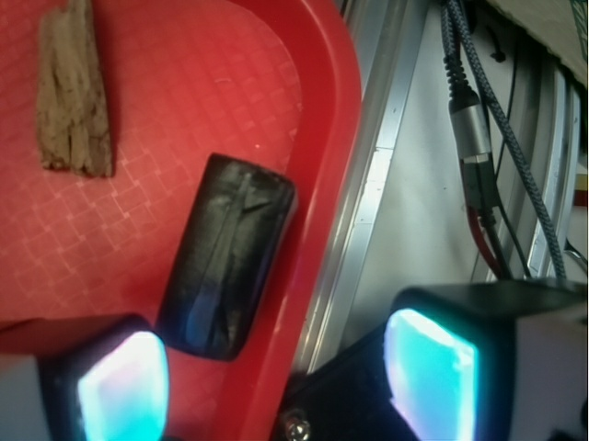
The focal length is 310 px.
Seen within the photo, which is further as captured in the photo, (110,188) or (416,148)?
(416,148)

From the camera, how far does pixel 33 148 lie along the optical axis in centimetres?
9.3

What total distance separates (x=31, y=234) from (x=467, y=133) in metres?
0.163

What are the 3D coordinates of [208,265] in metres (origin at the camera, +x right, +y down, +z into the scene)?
(-0.016, 0.009, 0.067)

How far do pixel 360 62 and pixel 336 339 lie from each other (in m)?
0.106

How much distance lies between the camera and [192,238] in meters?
0.068

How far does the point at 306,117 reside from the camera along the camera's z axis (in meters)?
0.113

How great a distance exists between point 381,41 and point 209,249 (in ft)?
0.353

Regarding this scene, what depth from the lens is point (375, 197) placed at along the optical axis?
0.114 metres

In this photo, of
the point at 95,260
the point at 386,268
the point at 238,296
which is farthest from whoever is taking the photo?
the point at 386,268

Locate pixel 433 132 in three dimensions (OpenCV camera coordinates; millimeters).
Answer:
(79, -47, 152)

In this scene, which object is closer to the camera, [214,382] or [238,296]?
[238,296]

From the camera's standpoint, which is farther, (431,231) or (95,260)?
(431,231)

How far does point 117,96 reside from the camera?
0.099 m

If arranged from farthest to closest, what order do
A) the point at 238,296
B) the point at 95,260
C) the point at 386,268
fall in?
1. the point at 386,268
2. the point at 95,260
3. the point at 238,296

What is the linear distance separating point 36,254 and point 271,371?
8.7cm

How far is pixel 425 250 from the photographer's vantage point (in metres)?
0.154

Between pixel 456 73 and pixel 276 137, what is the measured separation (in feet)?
0.259

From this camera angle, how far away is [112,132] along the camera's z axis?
0.099 m

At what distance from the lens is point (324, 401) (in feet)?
0.343

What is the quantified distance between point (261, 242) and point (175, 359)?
2.61 inches

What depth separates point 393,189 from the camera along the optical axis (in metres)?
0.148

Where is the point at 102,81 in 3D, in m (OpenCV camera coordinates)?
(-0.055, -0.044, 0.089)
